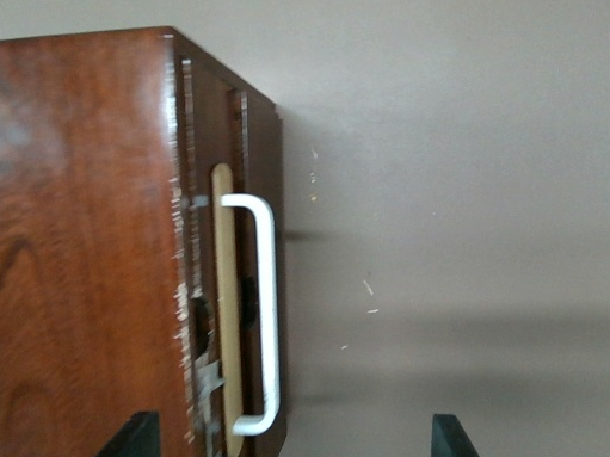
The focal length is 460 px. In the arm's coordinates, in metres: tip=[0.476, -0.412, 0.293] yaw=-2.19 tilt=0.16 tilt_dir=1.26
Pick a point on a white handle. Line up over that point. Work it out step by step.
White handle: pixel (246, 424)
Spot straight below the gripper: (362, 271)
Offset right in the picture: about -0.068 m
Offset up in the picture: about -0.078 m
Picture right, in the arm's axes = (cos(yaw), sin(yaw)) = (cos(-2.19), sin(-2.19)) = (-0.580, -0.814)
Picture up, in the arm's axes = (-sin(yaw), cos(yaw)) = (0.814, -0.580)
Move = offset right * picture right + offset up * picture up = -0.068 * (-0.580, -0.814) + (-0.078) * (0.814, -0.580) = (-0.024, 0.101) m
New position = tip + move = (0.476, -0.412) + (-0.024, 0.101) = (0.452, -0.311) m
Length of the move = sqrt((-0.024)^2 + 0.101^2) = 0.104 m
Lined up before moving (within 0.02 m)? 0.104 >= 0.02, so no
